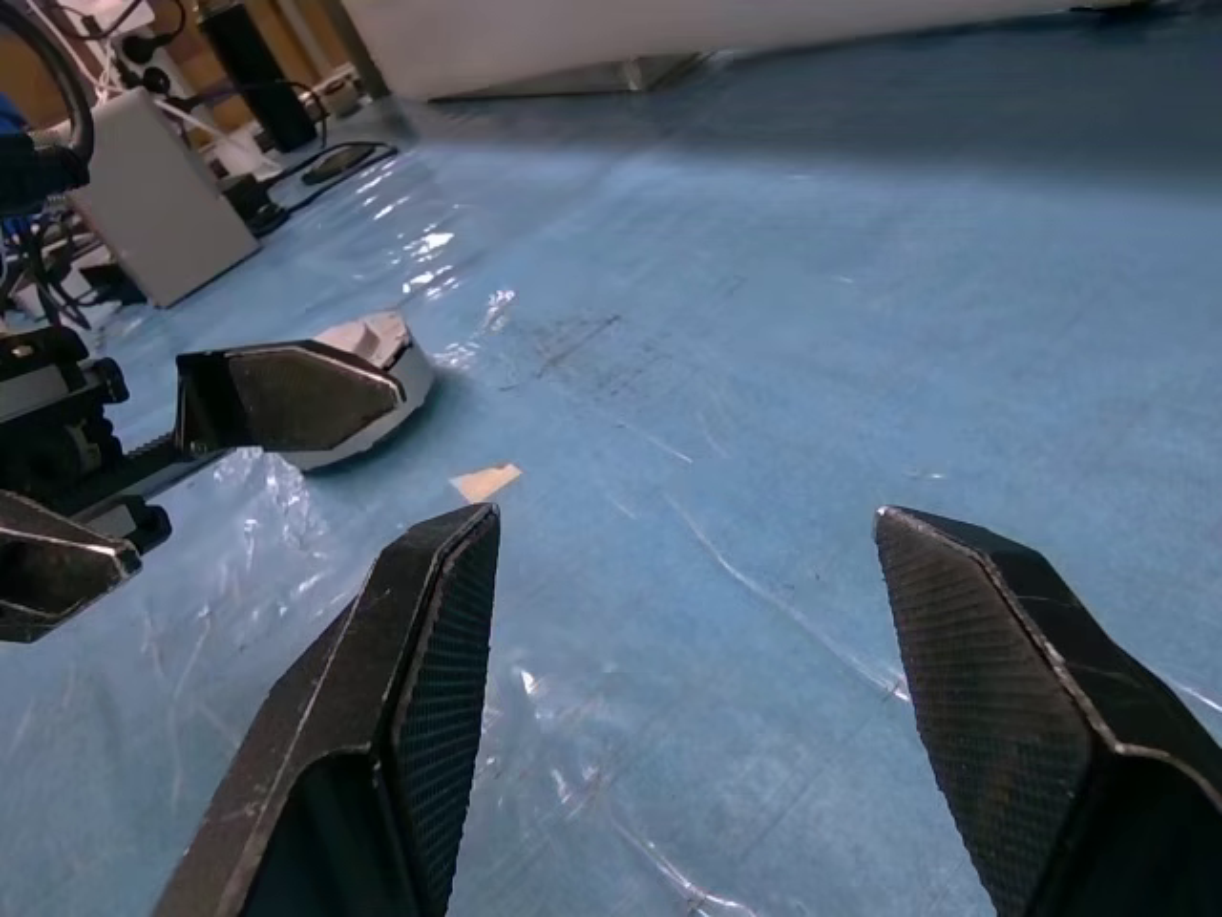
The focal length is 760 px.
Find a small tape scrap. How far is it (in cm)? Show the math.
Pixel: (482, 484)
Opposite edges: (460, 492), (520, 474)
Size in the image = sqrt((520 - 460)^2 + (492 - 474)^2) = 63 px
True size ≈ 2.8 cm
Depth = focal length * true size / size in the image = 760 * 2.8 / 63 = 33.8 cm
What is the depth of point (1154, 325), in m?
0.246
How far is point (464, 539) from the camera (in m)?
0.088
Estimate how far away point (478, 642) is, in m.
0.089
